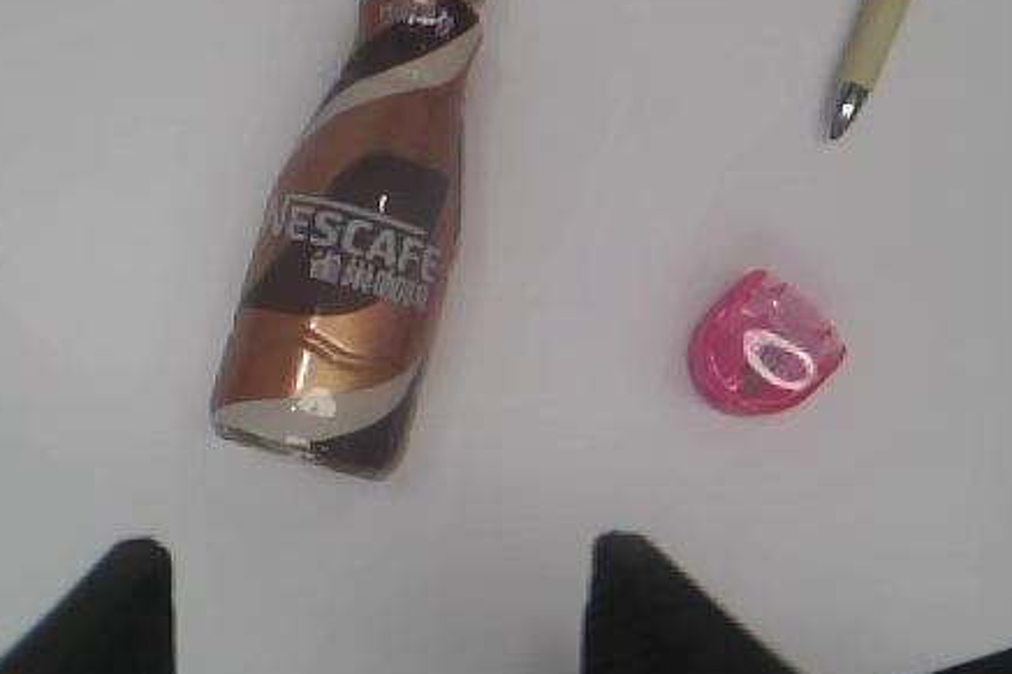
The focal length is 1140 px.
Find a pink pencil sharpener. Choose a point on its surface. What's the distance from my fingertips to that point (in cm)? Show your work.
Where the fingertips would meet: pixel (376, 618), depth ≈ 12.0 cm
Pink pencil sharpener: pixel (765, 343), depth ≈ 33.2 cm
Ahead = object depth − fingertip depth = 33.2 − 12.0 = 21.2 cm
Right of the fingertips ≈ 11.7 cm
Down from the fingertips ≈ -2.4 cm
Straight-line distance = √(ahead² + right² + down²) = √(21.2² + 11.7² + (-2.4)²) = 24.3 cm
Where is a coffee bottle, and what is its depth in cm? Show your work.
Pixel: (355, 265)
Edges: (290, 157), (459, 207)
Size in the image = √((459 − 290)² + (207 − 157)²) = 176 px
Real size ≈ 4.9 cm
Distance = focal length × real size / size in the image = 1140 × 4.9 / 176 = 31.7 cm
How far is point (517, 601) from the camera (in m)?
0.345
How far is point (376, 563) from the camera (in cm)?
34.9
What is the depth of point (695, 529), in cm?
34.4
